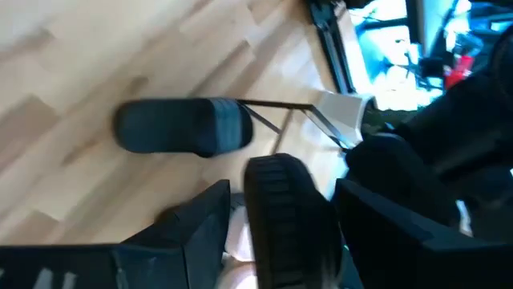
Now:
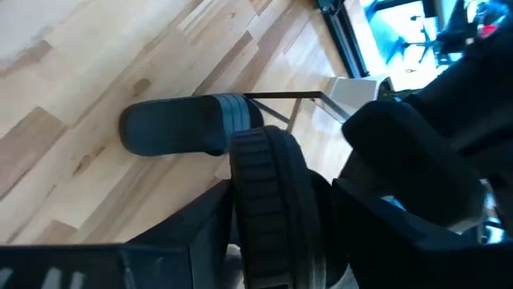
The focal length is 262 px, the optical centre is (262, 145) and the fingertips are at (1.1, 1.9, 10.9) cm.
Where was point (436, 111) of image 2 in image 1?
[420, 139]
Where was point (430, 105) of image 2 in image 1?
[415, 134]
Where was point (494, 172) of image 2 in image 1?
[468, 195]
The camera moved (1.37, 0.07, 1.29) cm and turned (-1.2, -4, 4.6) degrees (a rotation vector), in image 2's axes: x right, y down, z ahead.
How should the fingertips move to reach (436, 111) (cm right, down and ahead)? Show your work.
Same point in image 1: (420, 139)
Lens distortion: small
Corrected for the turn = (420, 139) rotated by (1.2, 4, -4.6) degrees = (445, 119)
Shift in x = 445 - 436 = 9 px, too small to triangulate
Estimated depth: about 15.9 cm
Right of the camera = (x - centre x) * depth / focal length = (436 - 262) * 15.9 / 262 = 10.6 cm
Down from the camera = (y - centre y) * depth / focal length = (111 - 145) * 15.9 / 262 = -2.1 cm
Offset = (right, down, depth) - fingertips = (10.6, -2.1, 15.9) - (1.1, 1.9, 10.9) = (9.5, -4.0, 5.0) cm
Between the fingers? no
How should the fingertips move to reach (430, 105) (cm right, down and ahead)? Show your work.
Same point in image 1: (415, 134)
Lens distortion: small
Corrected for the turn = (415, 134) rotated by (1.2, 4, -4.6) degrees = (439, 114)
Shift in x = 439 - 430 = 9 px, too small to triangulate
Estimated depth: about 16.2 cm
Right of the camera = (x - centre x) * depth / focal length = (430 - 262) * 16.2 / 262 = 10.4 cm
Down from the camera = (y - centre y) * depth / focal length = (105 - 145) * 16.2 / 262 = -2.5 cm
Offset = (right, down, depth) - fingertips = (10.4, -2.5, 16.2) - (1.1, 1.9, 10.9) = (9.3, -4.4, 5.3) cm
Between the fingers? no
